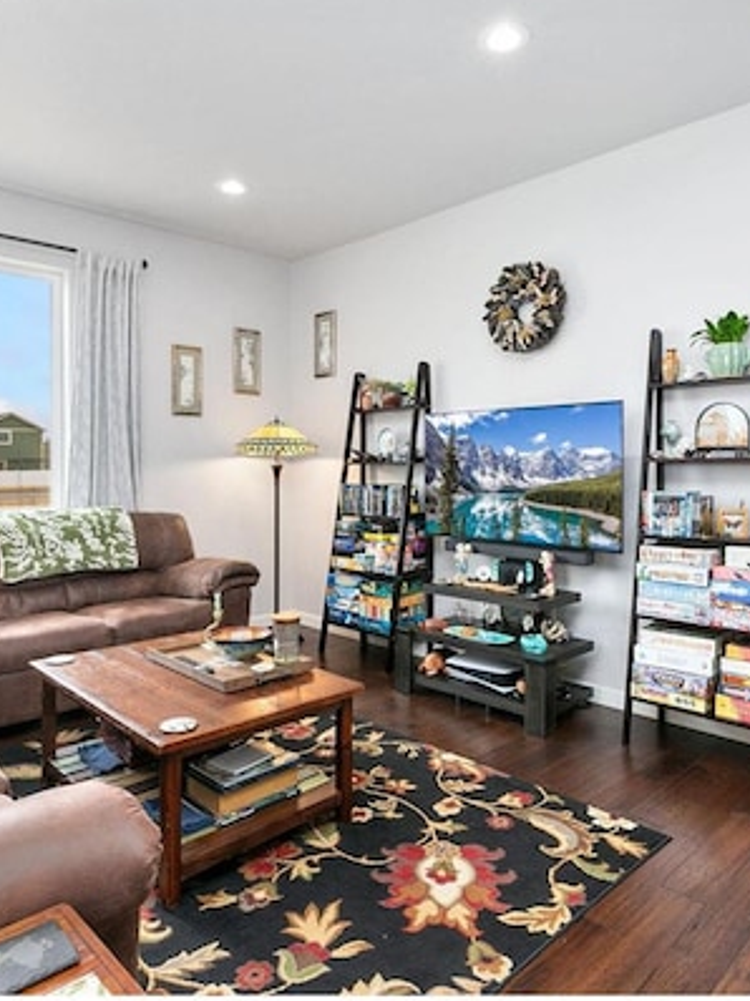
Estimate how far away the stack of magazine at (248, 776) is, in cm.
214.1
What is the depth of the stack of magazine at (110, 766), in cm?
241.0
